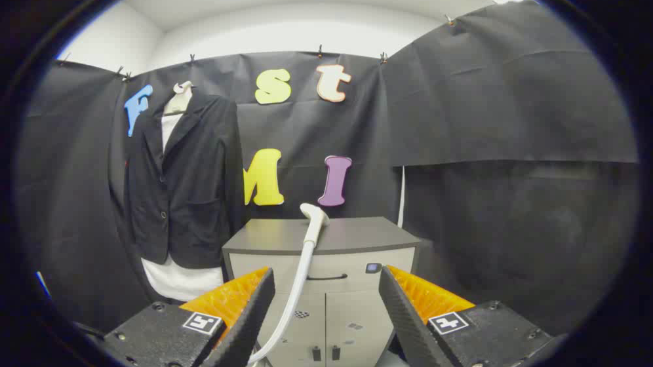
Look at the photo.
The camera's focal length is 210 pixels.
[request] Roughly how far is the grey cabinet seen at 325,289 from the dark blazer seen at 183,185 in the actual scene? Measure in metres. Reply in plain English.
[reply] Around 0.537 m.
[request] Between the grey cabinet seen at 325,289 and the spot at pixel 280,37, which is further from where the shot was taken? Reply in plain English.
[reply] The spot at pixel 280,37, by depth.
[request] How far away does the dark blazer seen at 183,185 sit from the point where this was shot? Measure in metres. Reply in plain English.
[reply] Close to 0.526 m.
[request] Under 0.3 m from the camera, the garment steamer seen at 307,257?
[reply] no
[request] What's the range from the camera to the spot at pixel 292,61? Measure in metres. Reply in plain English.
[reply] The camera is 1.067 m from the spot at pixel 292,61.
